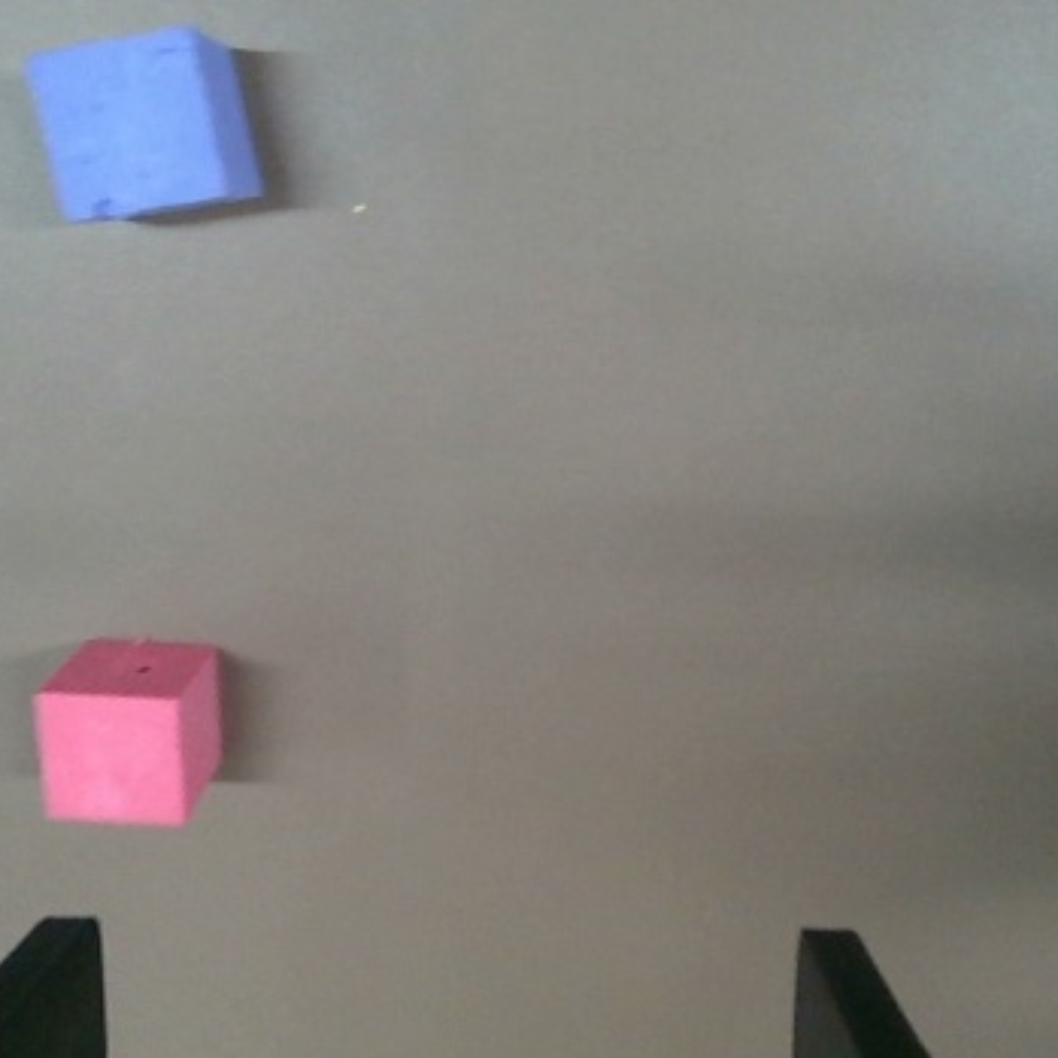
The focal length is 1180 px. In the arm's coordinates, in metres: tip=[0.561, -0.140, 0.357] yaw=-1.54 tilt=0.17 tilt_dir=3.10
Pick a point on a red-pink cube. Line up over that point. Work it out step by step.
Red-pink cube: at (128, 735)
Spot straight below the gripper: (509, 483)
Gap right in the image ≈ -0.160 m
Gap up in the image ≈ -0.092 m
Image right, in the arm's axes = (cos(yaw), sin(yaw)) = (cos(-1.54), sin(-1.54)) = (0.031, -1.000)
Image up, in the arm's axes = (-sin(yaw), cos(yaw)) = (1.000, 0.031)
Move = gap right × image right + gap up × image up = -0.160 × (0.031, -1.000) + (-0.092) × (1.000, 0.031) = (-0.097, 0.157) m
Target = tip + move = (0.561, -0.140) + (-0.097, 0.157) = (0.464, 0.017) m
Distance to move = √((-0.097)² + 0.157²) = 0.185 m
Lined up already (within 0.02 m)? 0.185 ≥ 0.02, so no
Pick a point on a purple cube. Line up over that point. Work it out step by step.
Purple cube: at (143, 125)
Spot straight below the gripper: (509, 483)
Gap right in the image ≈ -0.126 m
Gap up in the image ≈ 0.146 m
Image right, in the arm's axes = (cos(yaw), sin(yaw)) = (cos(-1.54), sin(-1.54)) = (0.031, -1.000)
Image up, in the arm's axes = (-sin(yaw), cos(yaw)) = (1.000, 0.031)
Move = gap right × image right + gap up × image up = -0.126 × (0.031, -1.000) + 0.146 × (1.000, 0.031) = (0.142, 0.131) m
Target = tip + move = (0.561, -0.140) + (0.142, 0.131) = (0.703, -0.009) m
Distance to move = √(0.142² + 0.131²) = 0.193 m
Lined up already (within 0.02 m)? 0.193 ≥ 0.02, so no
